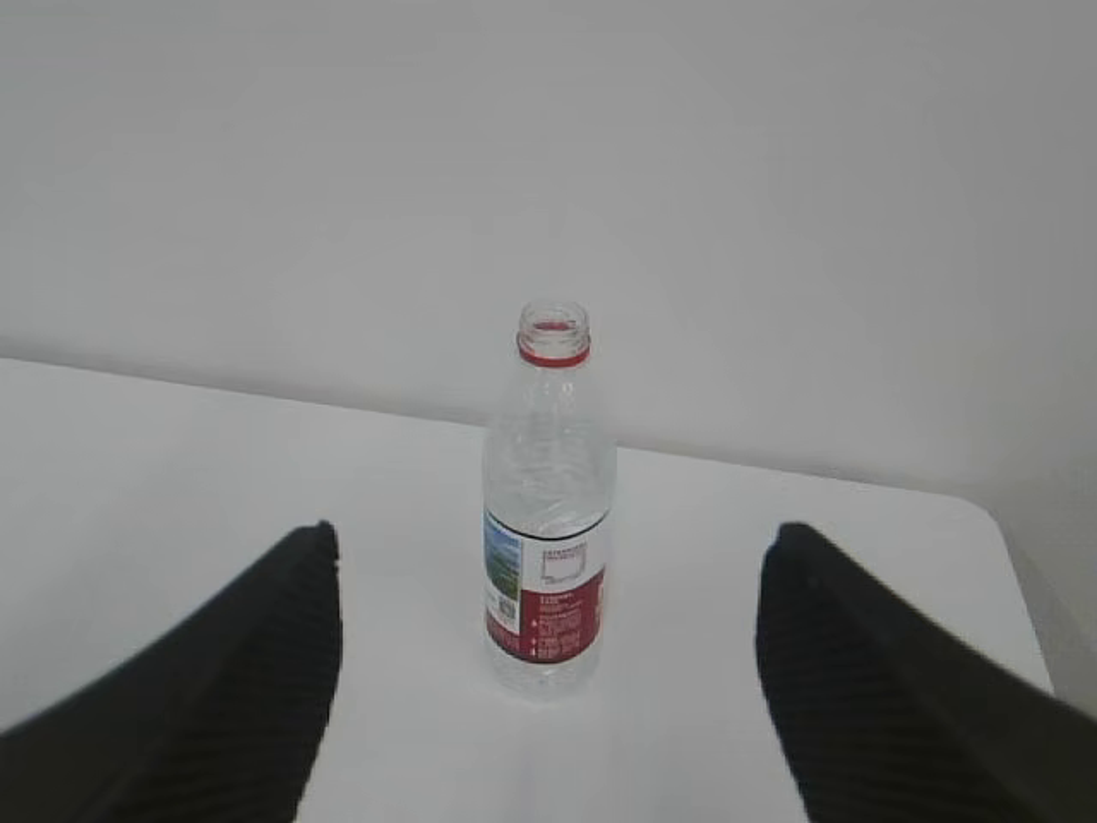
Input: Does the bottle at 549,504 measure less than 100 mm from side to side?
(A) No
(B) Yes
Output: B
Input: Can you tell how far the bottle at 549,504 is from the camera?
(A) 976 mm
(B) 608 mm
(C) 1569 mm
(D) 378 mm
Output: D
